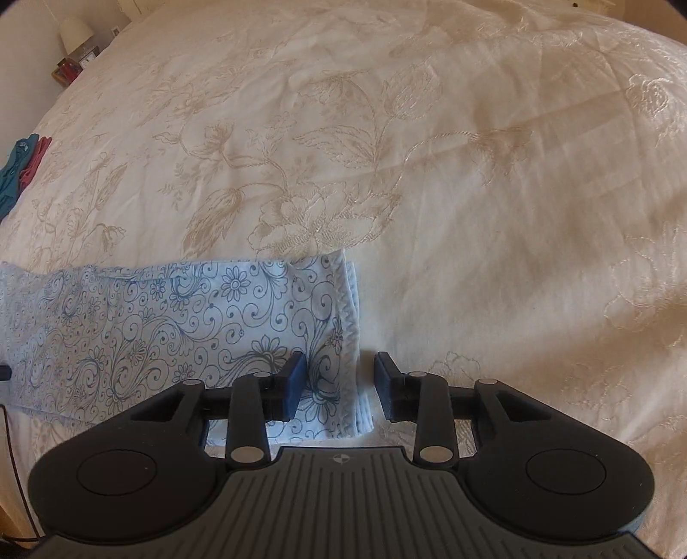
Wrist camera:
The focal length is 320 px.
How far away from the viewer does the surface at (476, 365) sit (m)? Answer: Estimated at 0.137m.
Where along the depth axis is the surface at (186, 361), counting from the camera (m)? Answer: Somewhere near 0.175m.
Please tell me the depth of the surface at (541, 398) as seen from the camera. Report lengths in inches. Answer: It's roughly 4.5in from the lens.
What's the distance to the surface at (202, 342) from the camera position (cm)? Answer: About 17.8cm.
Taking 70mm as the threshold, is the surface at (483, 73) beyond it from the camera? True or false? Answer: true
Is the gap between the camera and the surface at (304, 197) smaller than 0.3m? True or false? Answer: true
